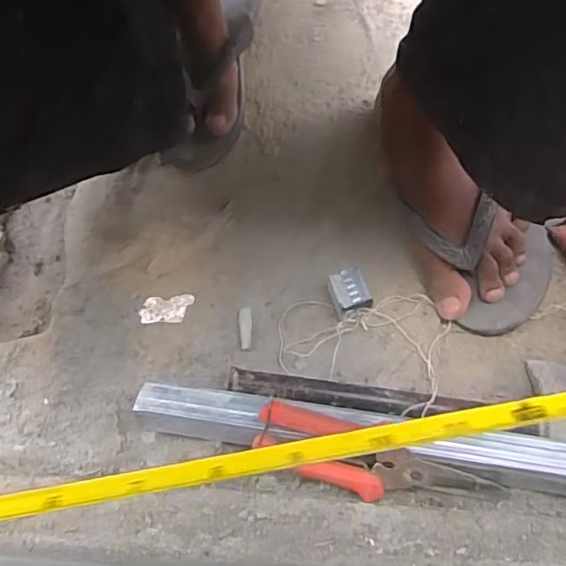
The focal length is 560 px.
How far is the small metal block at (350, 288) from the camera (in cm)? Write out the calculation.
Opposite edges: (341, 271), (357, 310)
Actual size parallel to the image plane ~ 3.6 cm
Size in the image = sqrt((357 - 341)**2 + (310 - 271)**2) = 42 px
Distance from the camera = focal length * actual size / size in the image = 560 * 3.6 / 42 = 48.0 cm
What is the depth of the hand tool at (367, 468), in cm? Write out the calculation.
Opposite edges: (274, 400), (501, 488)
Actual size parallel to the image plane ~ 17.1 cm
Size in the image = sqrt((501 - 274)**2 + (488 - 400)**2) = 243 px
Distance from the camera = focal length * actual size / size in the image = 560 * 17.1 / 243 = 39.4 cm
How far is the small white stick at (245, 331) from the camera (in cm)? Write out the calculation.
Opposite edges: (245, 307), (245, 350)
Actual size parallel to the image plane ~ 3.7 cm
Size in the image = 350 - 307 = 43 px
Distance from the camera = focal length * actual size / size in the image = 560 * 3.7 / 43 = 48.2 cm
